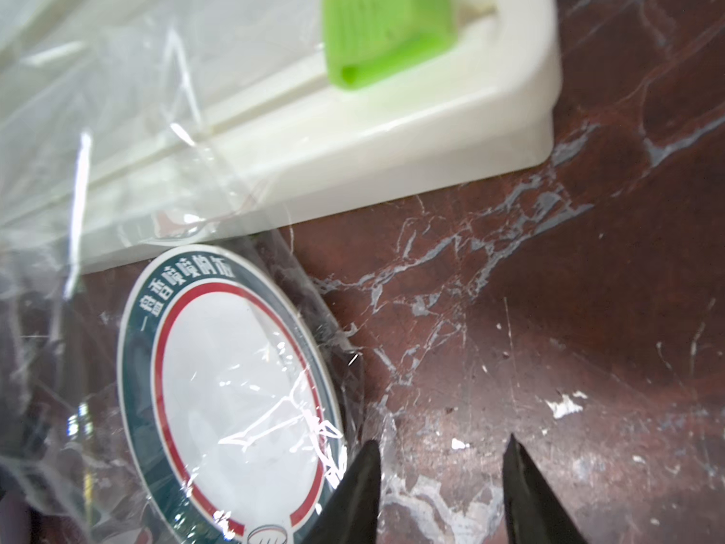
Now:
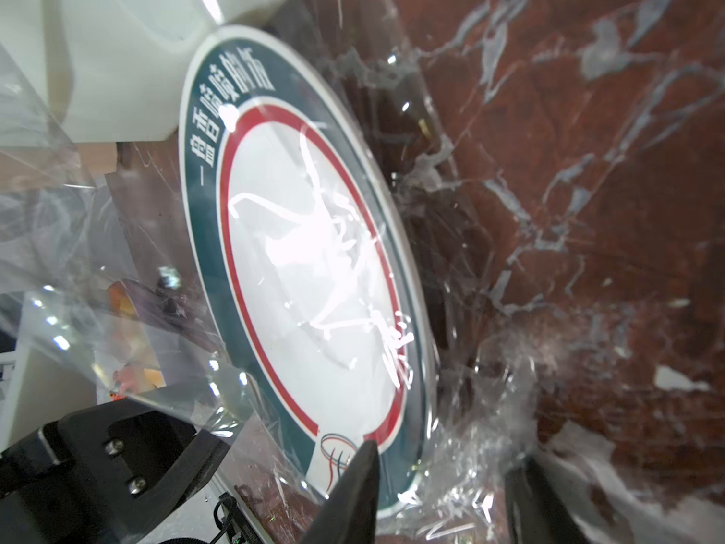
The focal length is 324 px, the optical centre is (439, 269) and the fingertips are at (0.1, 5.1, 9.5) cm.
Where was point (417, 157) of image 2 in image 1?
[336, 330]
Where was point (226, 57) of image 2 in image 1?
[198, 257]
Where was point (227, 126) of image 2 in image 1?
[182, 290]
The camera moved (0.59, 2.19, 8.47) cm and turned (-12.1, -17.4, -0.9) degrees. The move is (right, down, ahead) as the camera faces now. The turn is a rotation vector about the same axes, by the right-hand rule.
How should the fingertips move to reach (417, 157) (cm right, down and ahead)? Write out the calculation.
Same point in image 1: (336, 330)
Lens distortion: small, but non-square pixels can throw off triangulation
Estimated depth ≈ 9.2 cm
Right of the camera ≈ -0.6 cm
Down from the camera ≈ -3.0 cm
From the fingertips = (right, down, depth) - fingertips = (-0.6, -3.0, 9.2) - (0.1, 5.1, 9.5) = (-0.7, -8.1, -0.3) cm
Between the fingers? no
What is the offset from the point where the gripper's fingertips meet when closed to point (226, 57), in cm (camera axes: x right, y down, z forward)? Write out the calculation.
Same point in image 1: (198, 257)
Lens distortion: small, but non-square pixels can throw off triangulation
Estimated depth ≈ 11.2 cm
Right of the camera ≈ -7.4 cm
Down from the camera ≈ -6.9 cm
From the fingertips = (right, down, depth) - fingertips = (-7.4, -6.9, 11.2) - (0.1, 5.1, 9.5) = (-7.5, -12.0, 1.7) cm
Between the fingers? no
